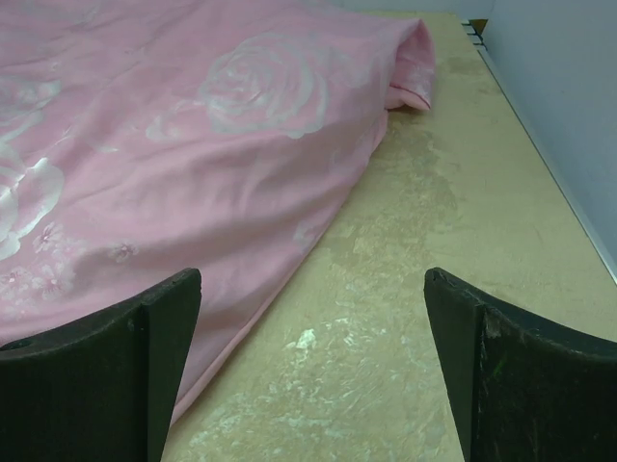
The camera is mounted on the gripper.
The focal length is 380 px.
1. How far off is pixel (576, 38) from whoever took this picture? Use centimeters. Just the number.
39
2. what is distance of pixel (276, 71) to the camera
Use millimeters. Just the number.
288
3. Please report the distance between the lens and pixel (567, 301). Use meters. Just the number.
0.28
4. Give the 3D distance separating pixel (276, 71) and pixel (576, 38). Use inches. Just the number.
13
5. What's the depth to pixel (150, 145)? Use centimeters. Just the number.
24
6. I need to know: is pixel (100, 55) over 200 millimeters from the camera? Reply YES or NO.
YES
